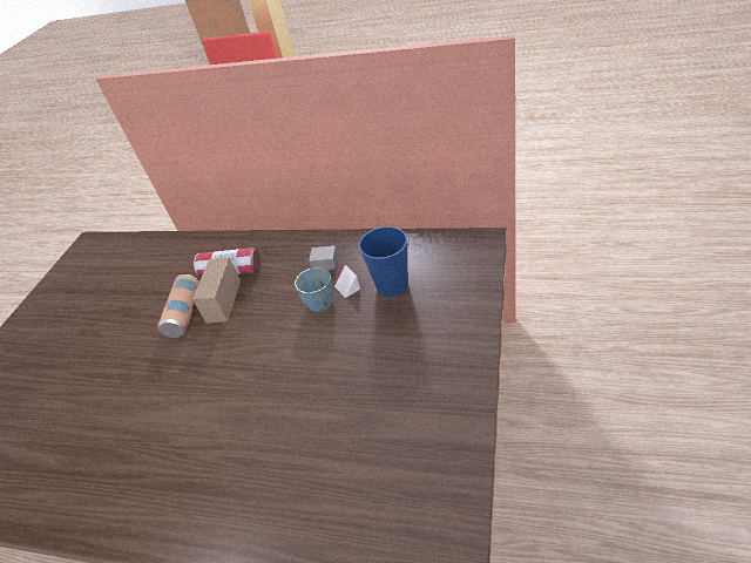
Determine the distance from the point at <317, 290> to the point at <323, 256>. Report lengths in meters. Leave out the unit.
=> 0.082
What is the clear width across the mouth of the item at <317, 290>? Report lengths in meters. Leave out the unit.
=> 0.066
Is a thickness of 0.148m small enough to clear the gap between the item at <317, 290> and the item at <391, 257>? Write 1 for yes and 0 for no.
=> 0
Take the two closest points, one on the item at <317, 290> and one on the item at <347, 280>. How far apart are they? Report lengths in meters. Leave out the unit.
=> 0.018
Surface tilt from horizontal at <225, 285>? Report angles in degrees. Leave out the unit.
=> 88
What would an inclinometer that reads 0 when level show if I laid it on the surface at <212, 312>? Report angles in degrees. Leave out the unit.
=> 90
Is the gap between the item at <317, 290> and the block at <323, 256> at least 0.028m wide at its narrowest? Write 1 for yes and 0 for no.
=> 1
